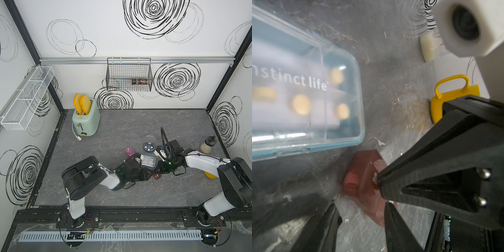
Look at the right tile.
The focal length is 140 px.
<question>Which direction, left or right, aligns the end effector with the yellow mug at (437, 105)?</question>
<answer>right</answer>
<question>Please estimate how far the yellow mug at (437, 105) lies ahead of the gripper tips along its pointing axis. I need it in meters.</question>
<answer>0.259</answer>
